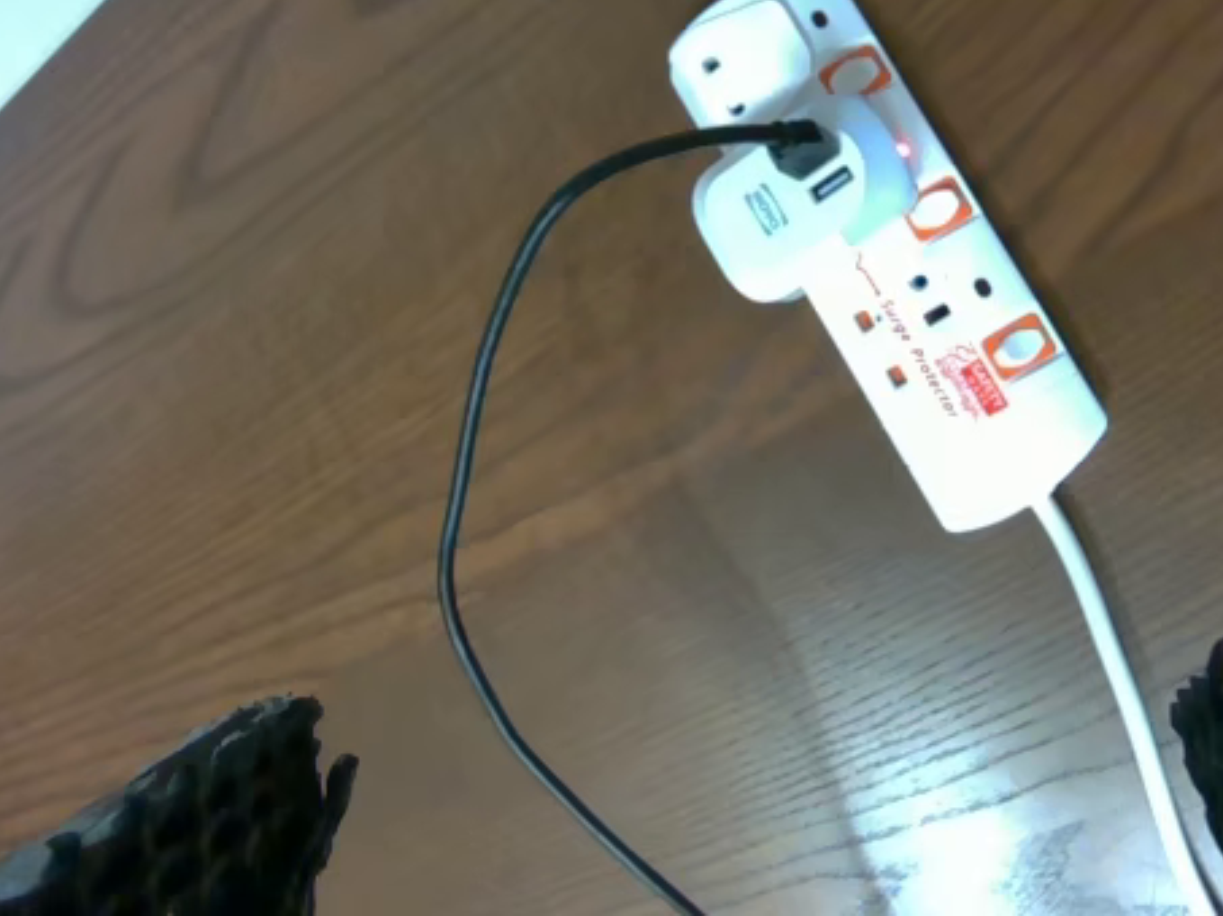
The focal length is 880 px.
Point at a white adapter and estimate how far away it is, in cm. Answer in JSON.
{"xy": [857, 231], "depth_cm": 27.6}
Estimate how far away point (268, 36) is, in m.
0.404
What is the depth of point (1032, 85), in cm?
30.7
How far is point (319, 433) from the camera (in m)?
0.417
